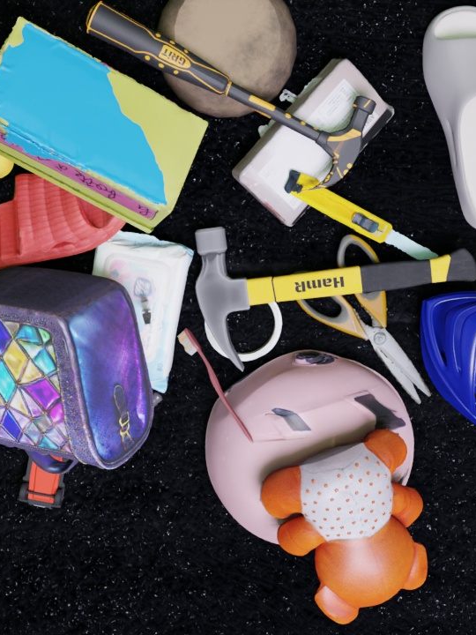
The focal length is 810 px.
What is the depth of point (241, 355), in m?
0.971
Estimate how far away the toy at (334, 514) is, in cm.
83.4
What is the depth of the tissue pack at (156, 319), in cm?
94.1
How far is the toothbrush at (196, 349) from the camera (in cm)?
92.2
